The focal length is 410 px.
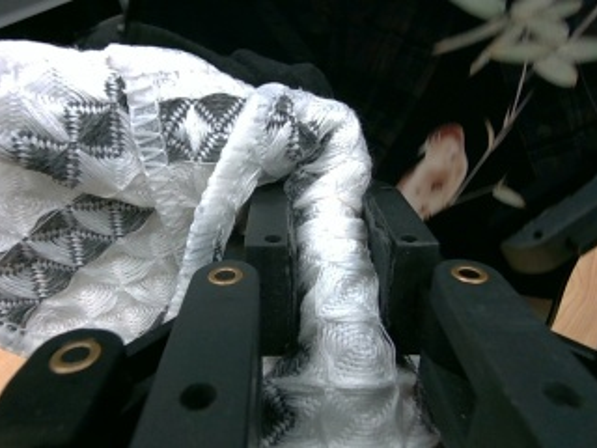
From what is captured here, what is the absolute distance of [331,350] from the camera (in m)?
0.079

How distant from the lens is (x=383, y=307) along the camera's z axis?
3.39 inches

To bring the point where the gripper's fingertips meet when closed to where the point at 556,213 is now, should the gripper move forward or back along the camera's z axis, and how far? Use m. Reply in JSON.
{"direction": "forward", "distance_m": 0.026}

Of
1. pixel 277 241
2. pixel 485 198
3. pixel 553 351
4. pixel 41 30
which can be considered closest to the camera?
pixel 553 351

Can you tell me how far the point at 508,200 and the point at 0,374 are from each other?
31.6 cm

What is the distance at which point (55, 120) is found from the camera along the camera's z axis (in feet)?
0.283

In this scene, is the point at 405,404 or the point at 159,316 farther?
the point at 159,316

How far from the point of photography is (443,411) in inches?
2.72

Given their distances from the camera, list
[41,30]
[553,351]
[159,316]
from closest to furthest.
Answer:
[553,351] → [159,316] → [41,30]

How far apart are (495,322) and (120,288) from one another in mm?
89

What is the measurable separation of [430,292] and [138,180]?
69 millimetres

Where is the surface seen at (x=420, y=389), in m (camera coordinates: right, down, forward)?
(0.024, 0.032, 0.078)

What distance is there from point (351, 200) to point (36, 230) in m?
0.077

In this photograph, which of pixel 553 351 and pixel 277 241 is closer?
pixel 553 351

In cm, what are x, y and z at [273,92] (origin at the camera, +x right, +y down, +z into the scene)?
(-0.6, -3.1, 9.5)

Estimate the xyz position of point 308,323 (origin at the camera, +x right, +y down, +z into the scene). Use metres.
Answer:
(0.002, 0.021, 0.083)

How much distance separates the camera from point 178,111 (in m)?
0.093

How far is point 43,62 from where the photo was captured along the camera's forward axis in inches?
3.44

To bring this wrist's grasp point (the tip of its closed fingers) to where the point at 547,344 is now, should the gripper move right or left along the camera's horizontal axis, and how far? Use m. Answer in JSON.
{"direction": "right", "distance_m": 0.033}

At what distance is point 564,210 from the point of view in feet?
0.435

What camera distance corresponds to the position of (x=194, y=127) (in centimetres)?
9.3

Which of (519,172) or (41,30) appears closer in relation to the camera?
(519,172)

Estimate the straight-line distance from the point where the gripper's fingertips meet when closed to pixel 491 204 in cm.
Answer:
6.7

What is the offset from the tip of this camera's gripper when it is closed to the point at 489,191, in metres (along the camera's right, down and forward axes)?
(0.058, -0.006, 0.023)

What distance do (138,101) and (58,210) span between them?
0.033 m

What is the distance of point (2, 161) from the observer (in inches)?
3.46

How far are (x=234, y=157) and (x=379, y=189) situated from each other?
38mm
